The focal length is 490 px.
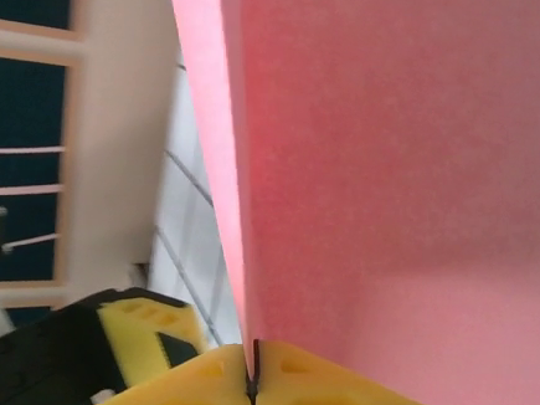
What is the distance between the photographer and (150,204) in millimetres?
697

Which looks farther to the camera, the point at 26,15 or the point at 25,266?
the point at 25,266

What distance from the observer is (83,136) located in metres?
0.625

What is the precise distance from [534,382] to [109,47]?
581 millimetres

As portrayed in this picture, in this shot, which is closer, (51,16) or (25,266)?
(51,16)

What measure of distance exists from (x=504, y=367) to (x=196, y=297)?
0.356 metres

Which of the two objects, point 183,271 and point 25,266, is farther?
point 25,266

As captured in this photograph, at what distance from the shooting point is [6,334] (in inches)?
7.78

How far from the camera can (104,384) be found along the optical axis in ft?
0.728

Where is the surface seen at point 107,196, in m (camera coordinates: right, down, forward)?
(-0.226, -0.008, 0.669)

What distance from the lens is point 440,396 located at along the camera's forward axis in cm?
14.9

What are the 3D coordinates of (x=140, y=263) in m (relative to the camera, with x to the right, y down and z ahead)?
(-0.195, 0.092, 0.732)

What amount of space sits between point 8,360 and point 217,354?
15.3 cm

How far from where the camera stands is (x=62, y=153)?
0.622 metres

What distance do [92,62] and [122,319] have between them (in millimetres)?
481

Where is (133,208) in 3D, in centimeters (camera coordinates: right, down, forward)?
(-19.5, 0.8, 69.0)

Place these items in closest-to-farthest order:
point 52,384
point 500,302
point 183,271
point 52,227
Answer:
point 500,302 < point 52,384 < point 183,271 < point 52,227

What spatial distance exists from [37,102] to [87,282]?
27.3 centimetres

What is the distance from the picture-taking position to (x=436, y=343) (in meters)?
0.147

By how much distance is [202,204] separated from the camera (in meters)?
0.463

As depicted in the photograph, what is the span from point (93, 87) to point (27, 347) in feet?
1.545

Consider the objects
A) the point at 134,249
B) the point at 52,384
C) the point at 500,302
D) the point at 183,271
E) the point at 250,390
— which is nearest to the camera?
the point at 250,390

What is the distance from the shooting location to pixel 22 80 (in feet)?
1.874
